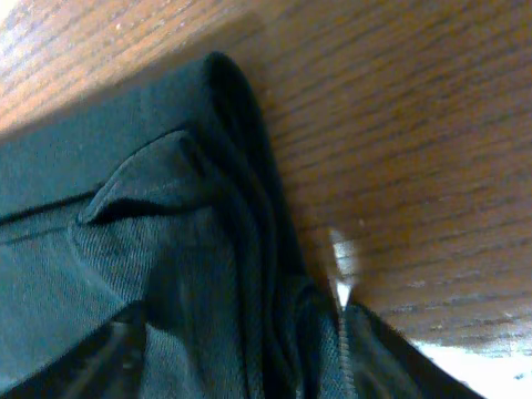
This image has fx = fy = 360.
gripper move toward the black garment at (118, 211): 3.5 centimeters to the left, 2.6 centimeters up and 1.8 centimeters forward.
